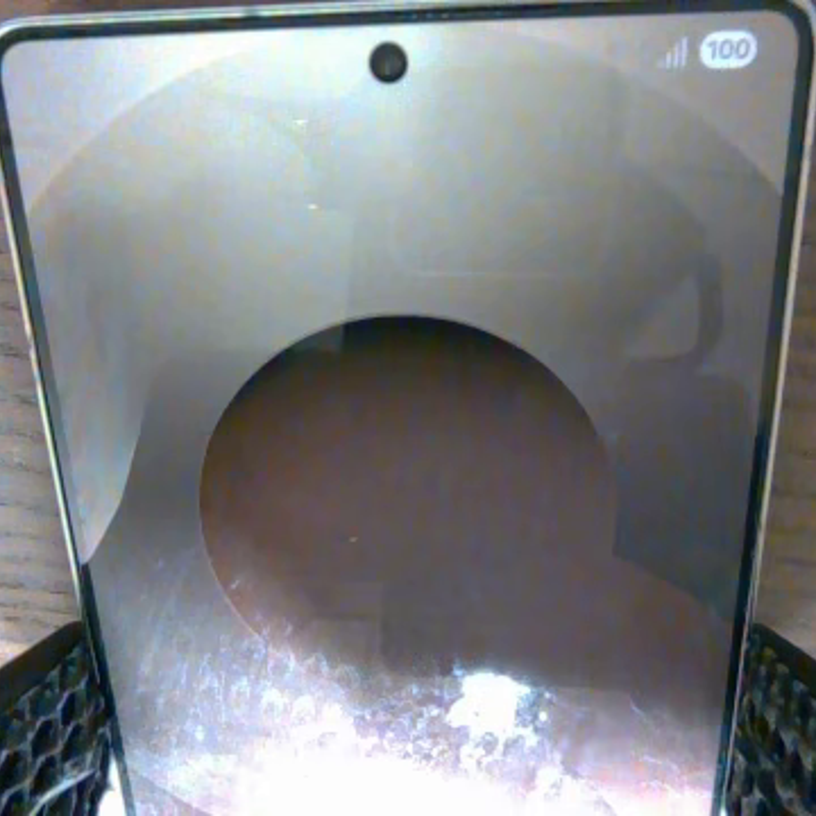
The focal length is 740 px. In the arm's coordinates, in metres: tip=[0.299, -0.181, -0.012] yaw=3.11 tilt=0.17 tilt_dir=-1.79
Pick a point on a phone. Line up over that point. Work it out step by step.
Phone: pixel (404, 227)
Going straight down, the gripper lands at: (410, 670)
Gap right in the image ≈ -0.001 m
Gap up in the image ≈ 0.056 m
Image right, in the arm's axes = (cos(yaw), sin(yaw)) = (cos(3.11), sin(3.11)) = (-1.000, 0.032)
Image up, in the arm's axes = (-sin(yaw), cos(yaw)) = (-0.032, -1.000)
Move = gap right × image right + gap up × image up = -0.001 × (-1.000, 0.032) + 0.056 × (-0.032, -1.000) = (-0.001, -0.056) m
New position = tip + move = (0.299, -0.181) + (-0.001, -0.056) = (0.298, -0.237) m
Distance to move = √((-0.001)² + (-0.056)²) = 0.056 m
Lined up before moving (within 0.02 m)? 0.056 ≥ 0.02, so no
